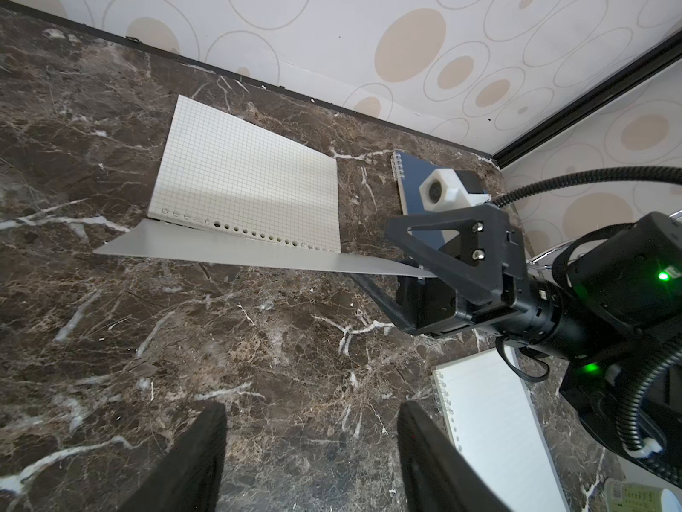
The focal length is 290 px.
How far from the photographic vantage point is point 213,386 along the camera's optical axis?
0.770 feet

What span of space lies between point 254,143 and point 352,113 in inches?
8.37

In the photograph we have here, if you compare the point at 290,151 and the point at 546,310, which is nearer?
the point at 546,310

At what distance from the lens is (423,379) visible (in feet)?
1.209

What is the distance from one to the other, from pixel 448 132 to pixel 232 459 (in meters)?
0.662

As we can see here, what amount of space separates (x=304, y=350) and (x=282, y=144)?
0.788 ft

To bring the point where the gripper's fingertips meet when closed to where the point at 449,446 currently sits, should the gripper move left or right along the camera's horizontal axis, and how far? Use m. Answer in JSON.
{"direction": "right", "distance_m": 0.038}

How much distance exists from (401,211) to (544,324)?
0.258m

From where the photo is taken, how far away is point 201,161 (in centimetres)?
29.5

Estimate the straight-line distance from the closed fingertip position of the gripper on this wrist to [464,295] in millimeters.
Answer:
142

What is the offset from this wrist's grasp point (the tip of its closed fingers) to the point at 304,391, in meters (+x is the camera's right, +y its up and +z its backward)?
(-0.026, -0.073, -0.184)

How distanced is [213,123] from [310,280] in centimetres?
20.4

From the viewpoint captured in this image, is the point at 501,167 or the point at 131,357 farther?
the point at 501,167

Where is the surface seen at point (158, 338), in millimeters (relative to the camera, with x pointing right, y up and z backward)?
(-151, -64, -223)

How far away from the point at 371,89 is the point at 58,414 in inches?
21.22

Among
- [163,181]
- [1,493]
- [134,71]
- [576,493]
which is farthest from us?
[576,493]

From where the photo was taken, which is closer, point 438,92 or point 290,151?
point 290,151

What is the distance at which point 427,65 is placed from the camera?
0.480m

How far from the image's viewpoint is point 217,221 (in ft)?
0.935

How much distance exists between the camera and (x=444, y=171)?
0.291 meters

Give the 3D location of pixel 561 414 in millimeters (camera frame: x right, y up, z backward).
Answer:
(350, -239, -504)

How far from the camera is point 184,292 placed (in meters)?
0.245

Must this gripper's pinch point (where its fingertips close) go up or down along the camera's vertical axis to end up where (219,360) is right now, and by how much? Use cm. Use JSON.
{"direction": "down", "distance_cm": 3.6}

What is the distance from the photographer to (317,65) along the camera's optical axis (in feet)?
1.393

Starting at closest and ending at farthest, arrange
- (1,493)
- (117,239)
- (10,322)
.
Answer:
(1,493) → (10,322) → (117,239)

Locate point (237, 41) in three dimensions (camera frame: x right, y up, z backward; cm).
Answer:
(-13.6, 26.1, -36.0)

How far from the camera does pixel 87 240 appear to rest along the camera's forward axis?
21.5 cm
